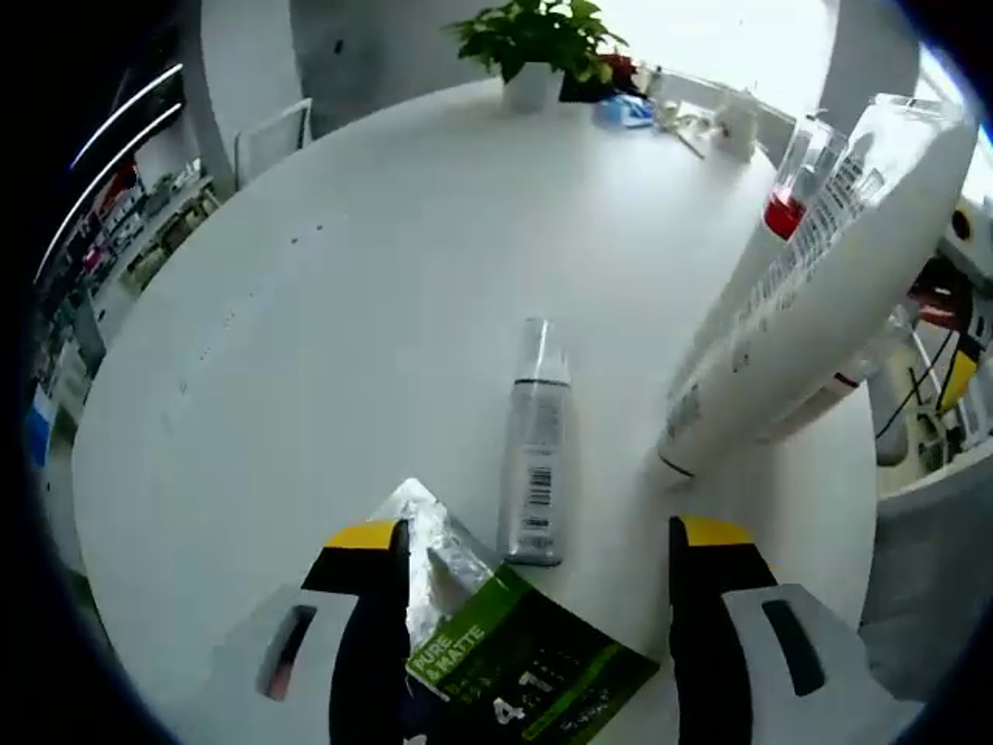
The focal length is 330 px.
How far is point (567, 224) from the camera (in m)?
0.274
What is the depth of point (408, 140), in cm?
44.4
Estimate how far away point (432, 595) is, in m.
0.125
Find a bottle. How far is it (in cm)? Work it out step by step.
Position in the image: (536, 469)
Endpoints: (508, 439), (565, 443)
Apparent span = sqrt((565 - 508)^2 + (443 - 439)^2) = 57 px
Actual span ≈ 2.5 cm
Depth = focal length * actual span / apparent span = 330 * 2.5 / 57 = 14.5 cm
